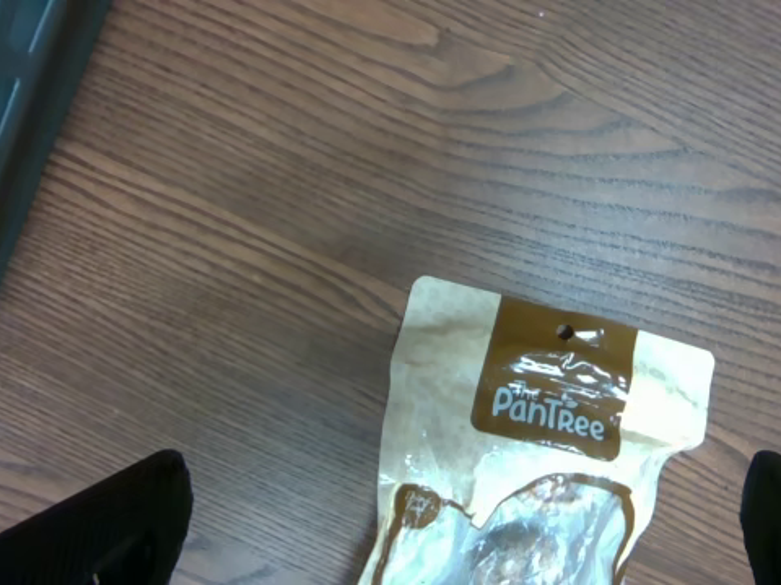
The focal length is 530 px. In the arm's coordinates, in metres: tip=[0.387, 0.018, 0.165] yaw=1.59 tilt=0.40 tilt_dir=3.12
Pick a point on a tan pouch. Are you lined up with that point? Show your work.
Tan pouch: pixel (549, 398)
Going straight down, the gripper lands at: (451, 345)
Gap right in the image ~ 0.046 m
Gap up in the image ~ -0.023 m
Image right, in the arm's axes = (cos(yaw), sin(yaw)) = (cos(1.59), sin(1.59)) = (-0.019, 1.000)
Image up, in the arm's axes = (-sin(yaw), cos(yaw)) = (-1.000, -0.019)
Move = gap right * image right + gap up * image up = 0.046 * (-0.019, 1.000) + (-0.023) * (-1.000, -0.019) = (0.022, 0.046) m
Goal = tip + move = (0.387, 0.018) + (0.022, 0.046) = (0.409, 0.064) m
Length of the move = sqrt(0.022**2 + 0.046**2) = 0.051 m
Lined up (within 0.02 m)? 0.051 >= 0.02, so no
